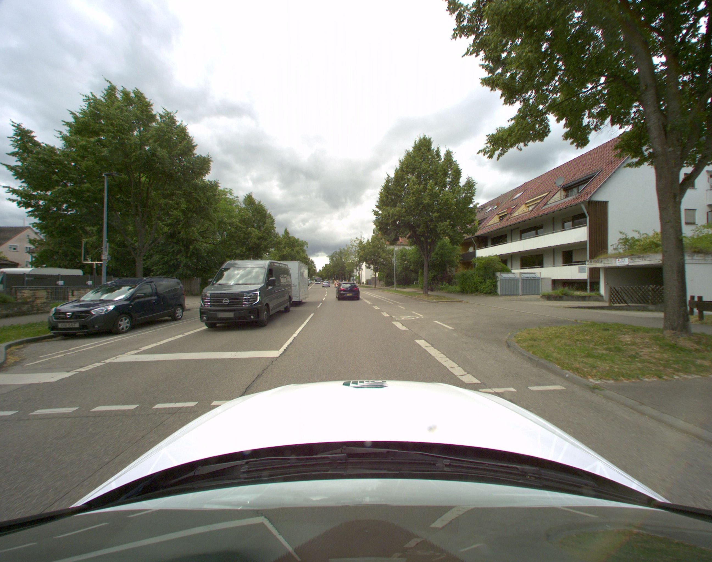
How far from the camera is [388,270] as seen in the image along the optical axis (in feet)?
172

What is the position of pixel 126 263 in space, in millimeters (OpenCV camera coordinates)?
(-24896, -1662, 28258)

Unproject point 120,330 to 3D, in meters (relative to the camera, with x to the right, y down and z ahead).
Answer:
(-7.43, 1.56, 8.24)

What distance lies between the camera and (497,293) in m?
19.1

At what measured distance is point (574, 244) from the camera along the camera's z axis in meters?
21.2

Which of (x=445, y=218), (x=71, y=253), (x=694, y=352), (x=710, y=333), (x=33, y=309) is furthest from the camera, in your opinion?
(x=71, y=253)

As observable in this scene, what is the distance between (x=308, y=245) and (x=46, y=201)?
6918 cm

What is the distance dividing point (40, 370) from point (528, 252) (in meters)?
32.1

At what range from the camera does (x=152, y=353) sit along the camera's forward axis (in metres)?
6.02

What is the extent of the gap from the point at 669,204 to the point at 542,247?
20.5 metres

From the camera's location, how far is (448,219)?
1962cm

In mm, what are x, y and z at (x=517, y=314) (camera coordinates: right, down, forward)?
(6406, 1418, 10894)

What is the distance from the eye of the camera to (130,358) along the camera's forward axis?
5.61m

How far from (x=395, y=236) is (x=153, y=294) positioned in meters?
15.7

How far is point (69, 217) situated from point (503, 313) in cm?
1896

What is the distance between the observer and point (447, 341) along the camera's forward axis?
257 inches

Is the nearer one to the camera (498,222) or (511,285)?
(511,285)

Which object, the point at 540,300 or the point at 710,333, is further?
the point at 540,300

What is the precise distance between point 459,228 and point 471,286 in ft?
14.8

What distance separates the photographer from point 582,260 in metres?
21.3

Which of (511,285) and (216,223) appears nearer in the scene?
(216,223)

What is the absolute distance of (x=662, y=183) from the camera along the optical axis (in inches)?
209

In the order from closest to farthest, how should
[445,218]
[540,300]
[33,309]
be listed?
[33,309]
[540,300]
[445,218]
